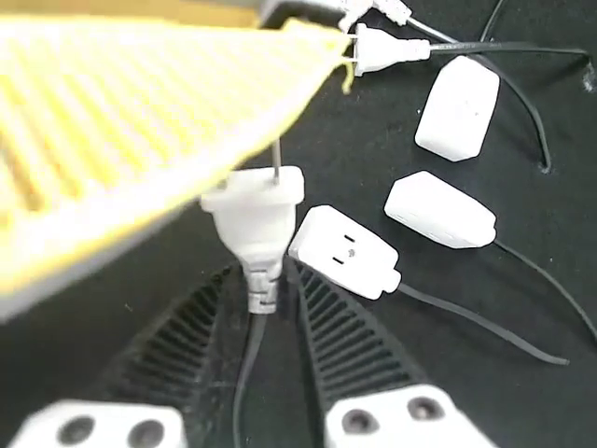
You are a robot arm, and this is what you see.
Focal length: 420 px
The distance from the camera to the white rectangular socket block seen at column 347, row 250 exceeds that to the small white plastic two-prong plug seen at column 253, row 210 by 10 centimeters.
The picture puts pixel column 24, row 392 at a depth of 19 centimeters.
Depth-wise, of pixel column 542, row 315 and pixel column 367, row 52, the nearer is pixel column 367, row 52.
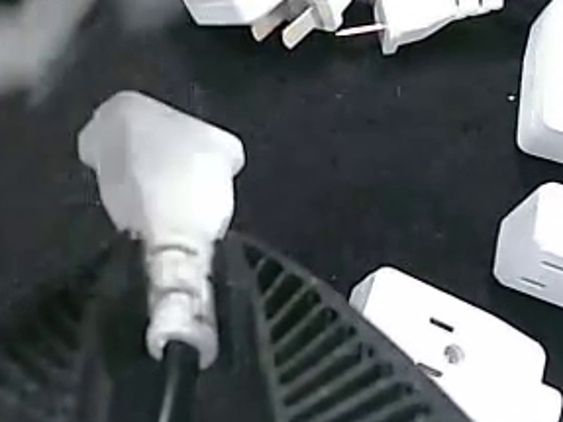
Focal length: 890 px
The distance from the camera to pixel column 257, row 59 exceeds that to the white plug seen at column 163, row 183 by 13 centimeters.
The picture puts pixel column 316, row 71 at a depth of 26 centimeters.
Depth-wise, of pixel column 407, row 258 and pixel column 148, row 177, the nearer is pixel column 148, row 177.
